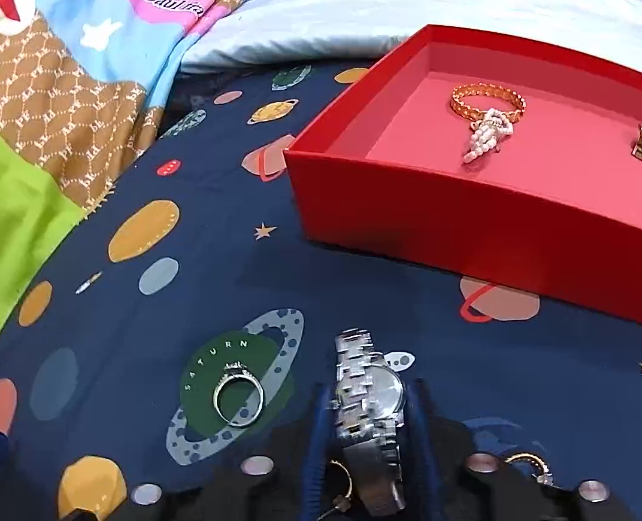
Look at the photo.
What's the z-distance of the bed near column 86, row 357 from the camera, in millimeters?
Somewhere near 156 mm.
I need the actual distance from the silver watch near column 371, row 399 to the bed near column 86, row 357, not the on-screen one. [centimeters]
14.4 cm or so.
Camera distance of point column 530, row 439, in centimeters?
Around 9.8 cm.
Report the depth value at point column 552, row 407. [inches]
Close to 4.1 in.
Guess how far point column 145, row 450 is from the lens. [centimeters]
I'd say 12.1 cm.
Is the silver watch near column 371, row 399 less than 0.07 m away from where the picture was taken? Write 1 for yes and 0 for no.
0
